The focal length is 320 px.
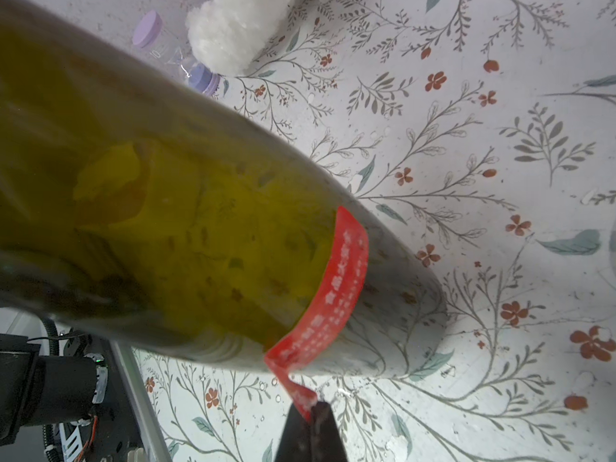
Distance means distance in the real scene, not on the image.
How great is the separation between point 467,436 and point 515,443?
2.3cm

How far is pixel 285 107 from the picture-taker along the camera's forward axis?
0.354m

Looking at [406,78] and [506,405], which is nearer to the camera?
[506,405]

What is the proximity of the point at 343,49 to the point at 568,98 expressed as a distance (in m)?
0.207

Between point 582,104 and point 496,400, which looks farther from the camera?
point 582,104

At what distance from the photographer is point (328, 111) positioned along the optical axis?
1.035ft

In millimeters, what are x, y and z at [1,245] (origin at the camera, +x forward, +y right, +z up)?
(56, -54, -3)

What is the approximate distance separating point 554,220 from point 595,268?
0.103 feet

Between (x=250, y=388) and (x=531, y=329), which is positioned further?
(x=250, y=388)

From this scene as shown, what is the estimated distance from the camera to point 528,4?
0.239 meters

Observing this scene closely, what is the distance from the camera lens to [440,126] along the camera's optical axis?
9.66 inches

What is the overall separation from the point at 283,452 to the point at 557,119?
0.789 feet

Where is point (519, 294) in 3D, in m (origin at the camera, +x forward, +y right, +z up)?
(0.183, 0.124, -0.035)

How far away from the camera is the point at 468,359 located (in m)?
0.186

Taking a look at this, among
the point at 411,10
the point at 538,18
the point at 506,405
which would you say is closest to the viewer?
the point at 506,405

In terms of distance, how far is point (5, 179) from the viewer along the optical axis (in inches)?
2.17

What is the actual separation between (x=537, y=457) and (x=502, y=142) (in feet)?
0.575

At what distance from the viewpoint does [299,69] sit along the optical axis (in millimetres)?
361

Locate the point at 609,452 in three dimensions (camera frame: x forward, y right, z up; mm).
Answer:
(144, 142, -97)

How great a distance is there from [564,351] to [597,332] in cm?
1.8

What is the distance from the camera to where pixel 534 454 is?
6.20 inches

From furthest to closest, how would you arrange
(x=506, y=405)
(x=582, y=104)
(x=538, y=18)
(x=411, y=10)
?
(x=411, y=10), (x=538, y=18), (x=582, y=104), (x=506, y=405)

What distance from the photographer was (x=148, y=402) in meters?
0.321
